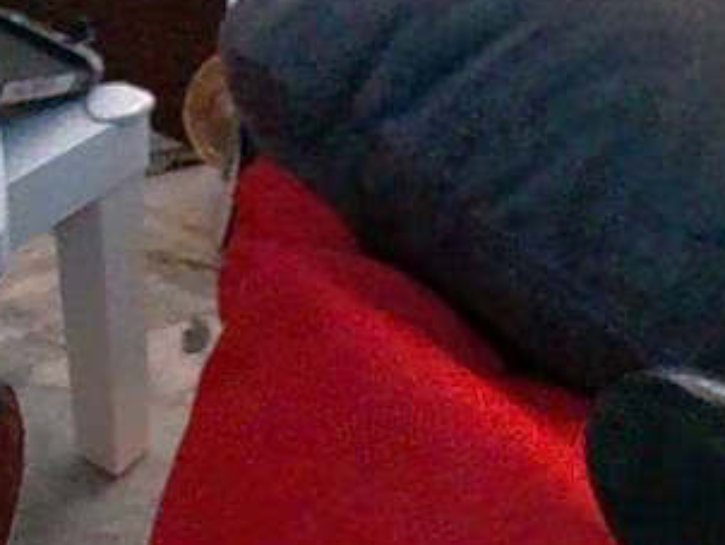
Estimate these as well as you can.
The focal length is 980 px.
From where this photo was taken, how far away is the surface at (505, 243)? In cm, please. ~28 centimeters
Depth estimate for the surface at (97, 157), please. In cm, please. ~64 centimeters
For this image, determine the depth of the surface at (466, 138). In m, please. ~0.27 meters
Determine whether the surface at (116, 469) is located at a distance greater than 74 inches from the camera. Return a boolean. false
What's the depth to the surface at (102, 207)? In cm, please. ~66 centimeters
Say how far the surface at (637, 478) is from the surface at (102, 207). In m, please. ~0.61 meters
